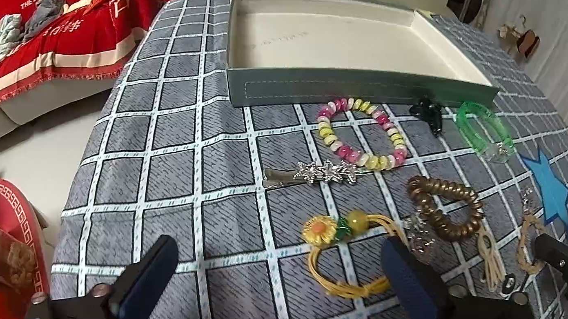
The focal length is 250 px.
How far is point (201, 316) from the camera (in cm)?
10.8
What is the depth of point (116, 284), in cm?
6.6
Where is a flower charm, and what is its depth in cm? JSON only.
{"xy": [317, 232], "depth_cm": 12.8}
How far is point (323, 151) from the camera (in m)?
0.170
